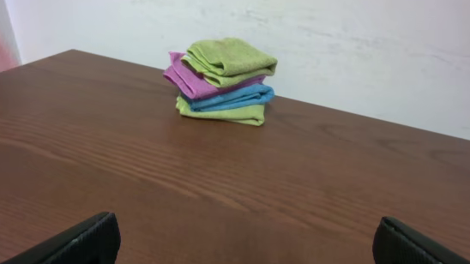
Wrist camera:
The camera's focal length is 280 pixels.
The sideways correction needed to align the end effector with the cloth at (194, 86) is 3 in left.
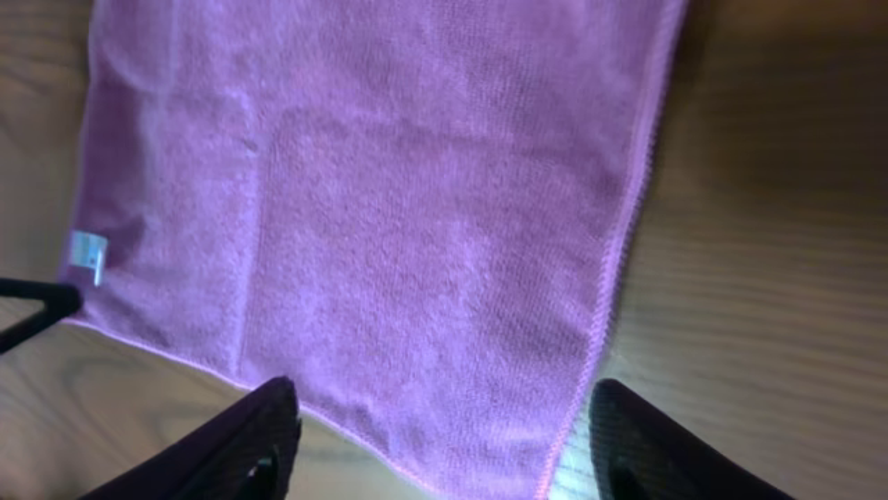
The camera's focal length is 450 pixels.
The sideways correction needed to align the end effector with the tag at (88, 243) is 9 in left.
